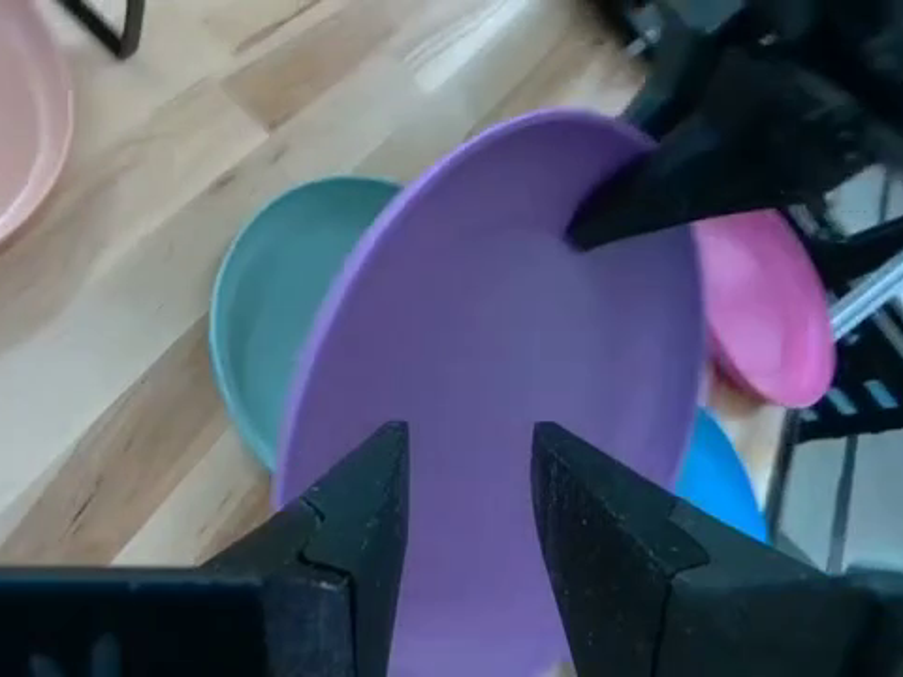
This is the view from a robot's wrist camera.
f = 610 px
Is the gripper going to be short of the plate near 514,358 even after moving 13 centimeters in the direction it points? no
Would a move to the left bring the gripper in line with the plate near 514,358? no
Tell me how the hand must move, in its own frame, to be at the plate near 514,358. right 2.2 centimeters, down 2.3 centimeters, forward 10.4 centimeters
